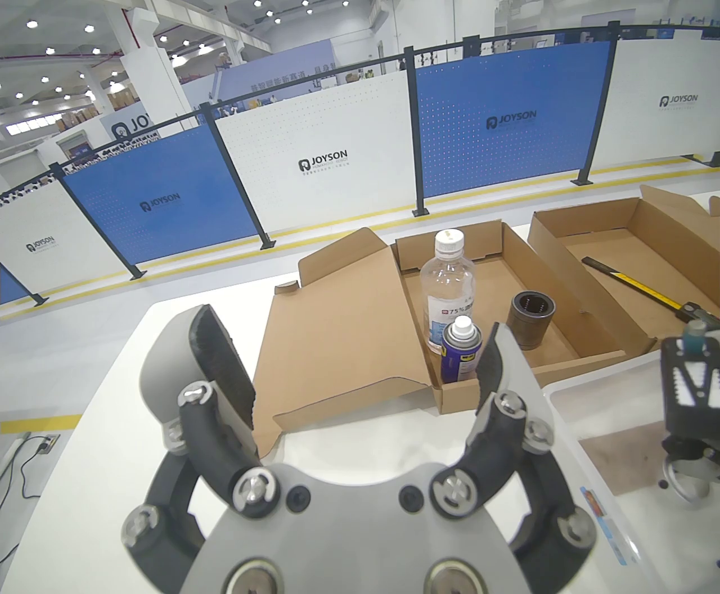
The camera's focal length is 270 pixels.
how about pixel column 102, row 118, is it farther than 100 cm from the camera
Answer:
yes
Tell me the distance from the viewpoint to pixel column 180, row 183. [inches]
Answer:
85.3 in
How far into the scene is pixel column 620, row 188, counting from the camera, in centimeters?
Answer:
203.1 cm
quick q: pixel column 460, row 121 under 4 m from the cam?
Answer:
yes
